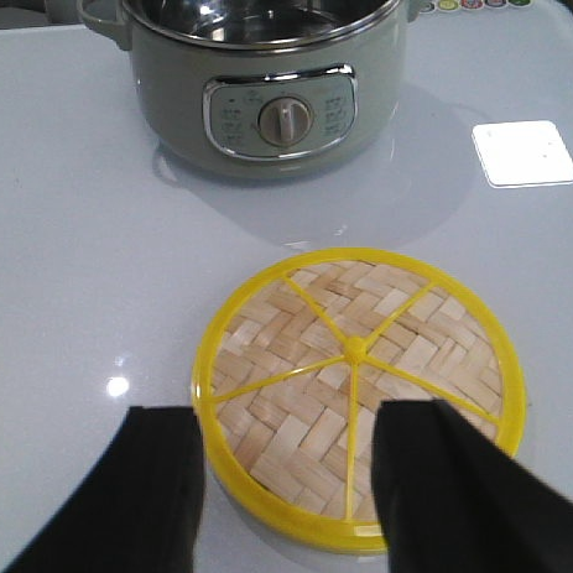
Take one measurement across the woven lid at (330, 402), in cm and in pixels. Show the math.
Actual size ≈ 22.2 cm
Endpoints: (223, 483), (475, 295)
Size in the image = √((475 − 223)² + (483 − 295)²) = 314 px
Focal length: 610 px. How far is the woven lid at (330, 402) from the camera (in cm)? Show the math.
Distance from the camera = focal length × actual size / size in the image = 610 × 22.2 / 314 = 43.1 cm
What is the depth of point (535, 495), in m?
0.080
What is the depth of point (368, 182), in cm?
55.4
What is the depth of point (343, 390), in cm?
38.6
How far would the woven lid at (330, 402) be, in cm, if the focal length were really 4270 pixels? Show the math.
Distance from the camera = focal length × actual size / size in the image = 4270 × 22.2 / 314 = 301.9 cm
